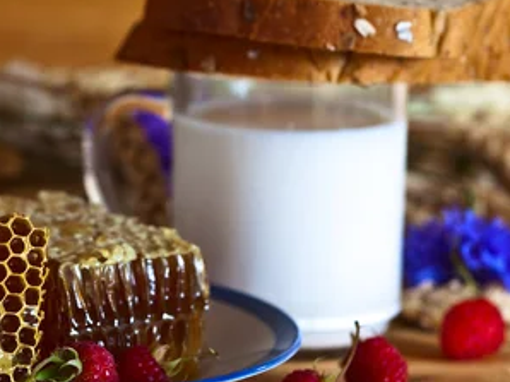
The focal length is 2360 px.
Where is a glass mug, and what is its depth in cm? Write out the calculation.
Position in the image: (283, 191)
Endpoints: (122, 95), (399, 266)
Size in pixels = √((399 - 122)² + (266 - 95)²) = 326 px
Actual size ≈ 11.7 cm
Depth = focal length · actual size / size in pixels = 2360 · 11.7 / 326 = 84.7 cm
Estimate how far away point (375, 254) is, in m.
0.855
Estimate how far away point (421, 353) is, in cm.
87.6
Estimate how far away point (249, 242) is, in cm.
85.0
